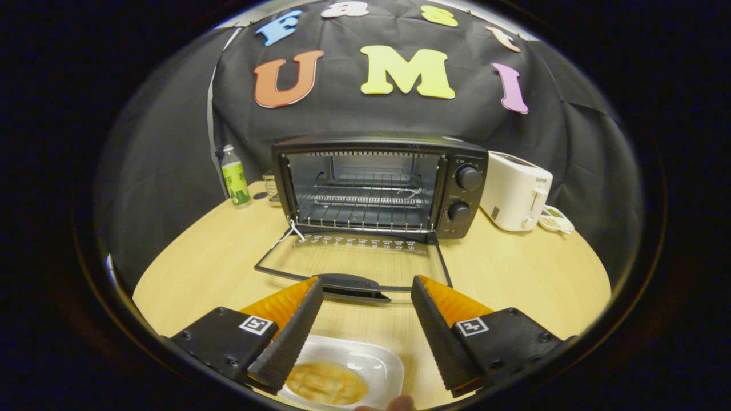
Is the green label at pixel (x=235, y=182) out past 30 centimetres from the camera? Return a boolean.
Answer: true
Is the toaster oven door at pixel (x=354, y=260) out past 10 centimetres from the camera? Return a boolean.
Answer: true
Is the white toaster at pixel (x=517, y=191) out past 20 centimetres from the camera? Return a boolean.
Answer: true
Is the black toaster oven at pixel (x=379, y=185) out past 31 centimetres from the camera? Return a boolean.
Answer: true
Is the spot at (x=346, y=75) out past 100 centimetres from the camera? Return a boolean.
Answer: false
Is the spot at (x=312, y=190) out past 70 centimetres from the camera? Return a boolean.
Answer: false
